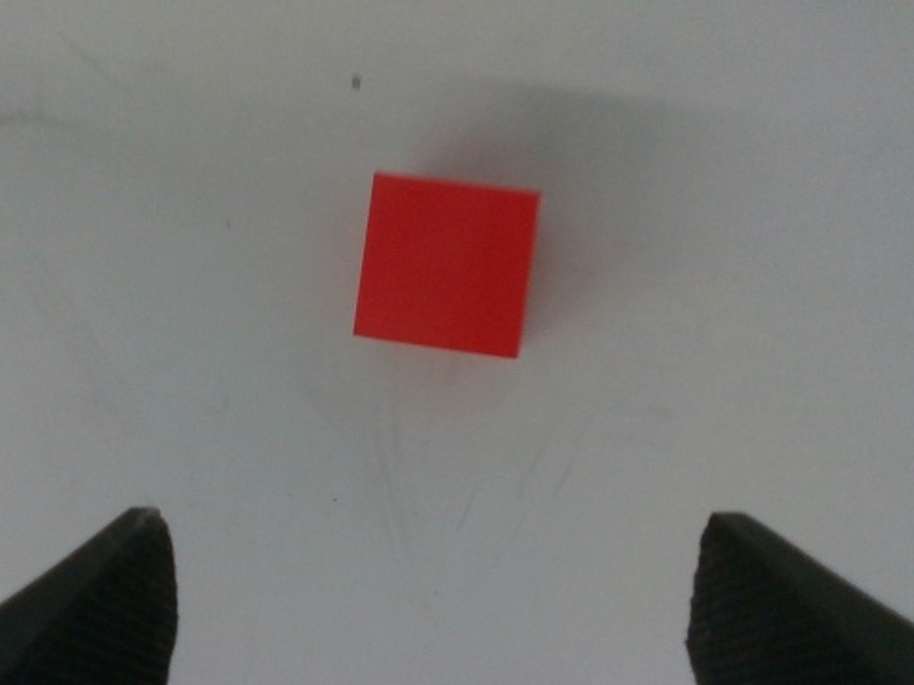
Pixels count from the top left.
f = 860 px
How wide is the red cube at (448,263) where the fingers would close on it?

4.9 cm

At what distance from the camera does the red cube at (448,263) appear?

24.9 cm

